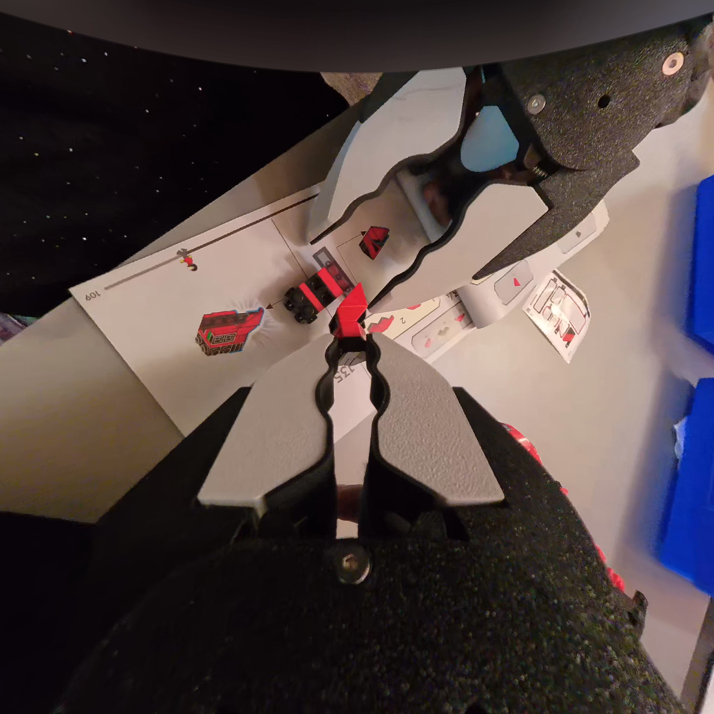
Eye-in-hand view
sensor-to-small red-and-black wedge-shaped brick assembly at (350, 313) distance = 14.1 cm
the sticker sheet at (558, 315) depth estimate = 24.0 cm
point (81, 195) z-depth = 13.5 cm
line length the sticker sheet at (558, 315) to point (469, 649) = 25.8 cm
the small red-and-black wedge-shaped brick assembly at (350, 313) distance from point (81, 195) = 13.2 cm
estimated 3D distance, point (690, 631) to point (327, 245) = 49.3 cm
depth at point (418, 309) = 19.2 cm
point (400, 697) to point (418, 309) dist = 17.4 cm
